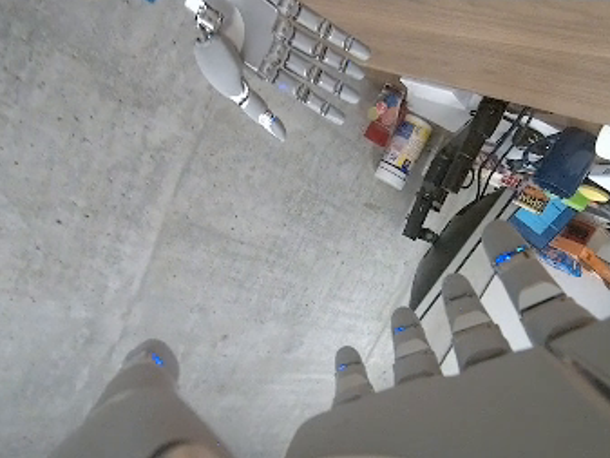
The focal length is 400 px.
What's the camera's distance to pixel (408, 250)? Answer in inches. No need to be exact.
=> 68 inches
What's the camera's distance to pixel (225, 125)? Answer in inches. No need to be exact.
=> 41 inches
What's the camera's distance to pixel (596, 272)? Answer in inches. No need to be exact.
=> 69 inches
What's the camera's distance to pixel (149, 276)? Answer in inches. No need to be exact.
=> 42 inches
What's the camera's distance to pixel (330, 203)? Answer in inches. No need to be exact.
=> 54 inches
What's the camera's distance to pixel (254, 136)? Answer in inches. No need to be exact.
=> 44 inches
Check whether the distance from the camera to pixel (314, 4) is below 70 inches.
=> Yes
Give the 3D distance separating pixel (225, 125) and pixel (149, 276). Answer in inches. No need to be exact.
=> 16 inches
